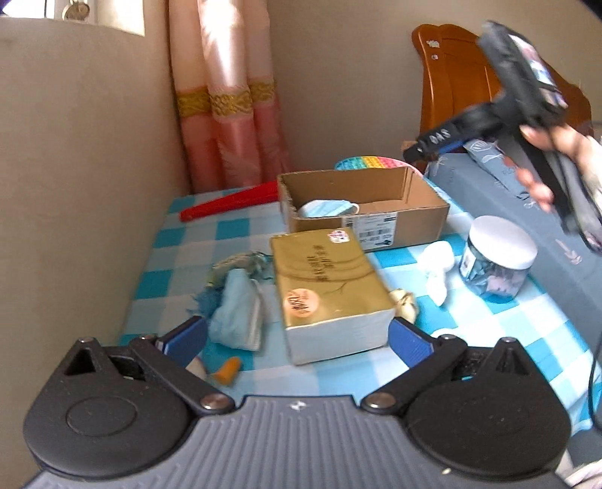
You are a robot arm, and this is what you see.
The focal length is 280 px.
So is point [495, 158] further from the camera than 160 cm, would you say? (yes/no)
No

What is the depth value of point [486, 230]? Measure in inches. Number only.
11.4

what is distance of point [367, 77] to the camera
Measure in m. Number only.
1.011

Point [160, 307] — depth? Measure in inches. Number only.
12.3

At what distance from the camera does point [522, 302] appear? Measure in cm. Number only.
27.7

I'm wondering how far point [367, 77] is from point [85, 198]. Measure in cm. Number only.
116.8

